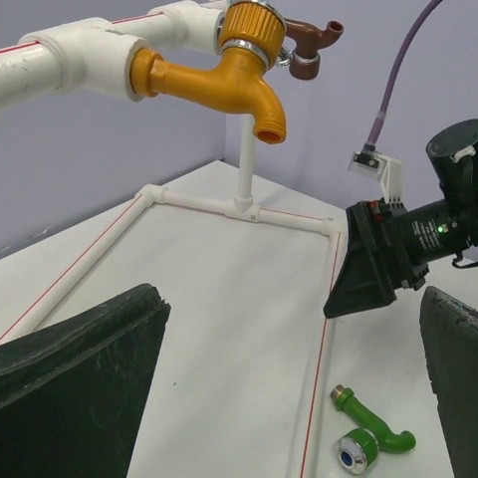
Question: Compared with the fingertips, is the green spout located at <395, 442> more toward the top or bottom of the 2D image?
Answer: The green spout located at <395, 442> is nearer the bottom of the 2D image than the fingertips.

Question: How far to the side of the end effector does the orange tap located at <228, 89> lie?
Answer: Probably 1.6 inches to the left.

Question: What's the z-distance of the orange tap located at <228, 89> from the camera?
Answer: 9.9 inches, roughly.

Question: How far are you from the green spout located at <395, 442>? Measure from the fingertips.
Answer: Close to 15.3 inches.

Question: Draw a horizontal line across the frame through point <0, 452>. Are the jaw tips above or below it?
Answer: In the frame, the jaw tips are above point <0, 452>.

